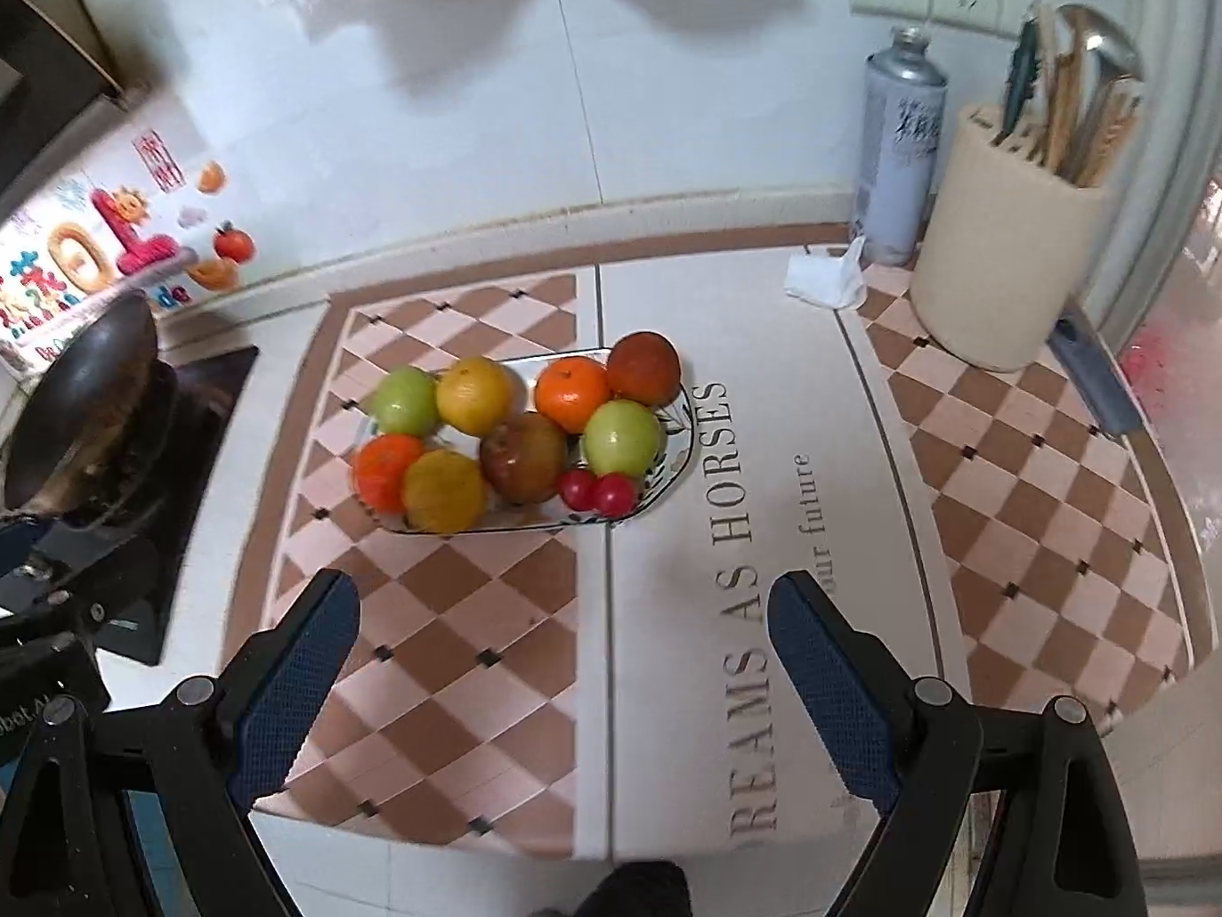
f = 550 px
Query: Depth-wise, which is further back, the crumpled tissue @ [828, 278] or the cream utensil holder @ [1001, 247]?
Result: The crumpled tissue is more distant.
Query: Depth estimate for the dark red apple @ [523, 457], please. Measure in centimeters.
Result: 36.6 centimeters from the camera.
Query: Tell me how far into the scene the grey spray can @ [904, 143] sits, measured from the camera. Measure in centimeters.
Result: About 36.9 centimeters.
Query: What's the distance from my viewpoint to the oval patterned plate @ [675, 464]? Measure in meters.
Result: Looks like 0.378 meters.
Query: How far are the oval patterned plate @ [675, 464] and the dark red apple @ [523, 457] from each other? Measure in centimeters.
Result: ~10.6 centimeters
